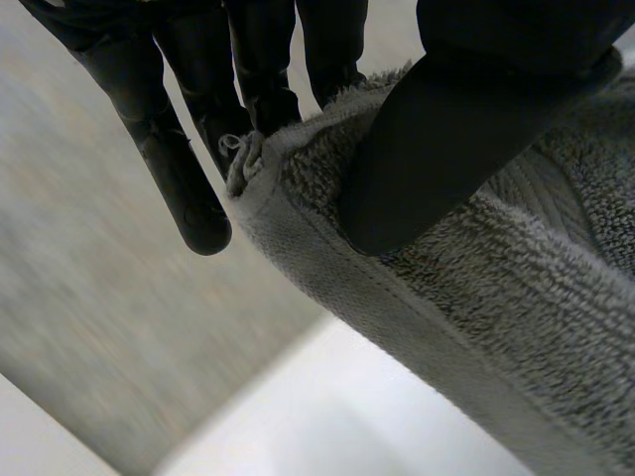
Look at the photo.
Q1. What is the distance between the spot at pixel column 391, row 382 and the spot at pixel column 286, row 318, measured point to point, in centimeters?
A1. 23.5

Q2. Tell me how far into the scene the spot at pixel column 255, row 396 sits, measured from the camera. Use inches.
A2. 22.7

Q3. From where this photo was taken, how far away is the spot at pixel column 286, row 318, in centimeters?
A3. 62.0

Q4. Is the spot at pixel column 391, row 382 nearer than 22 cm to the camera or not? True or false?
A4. False

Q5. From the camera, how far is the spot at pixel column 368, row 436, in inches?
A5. 15.1

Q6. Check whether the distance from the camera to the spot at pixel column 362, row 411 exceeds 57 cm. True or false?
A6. False

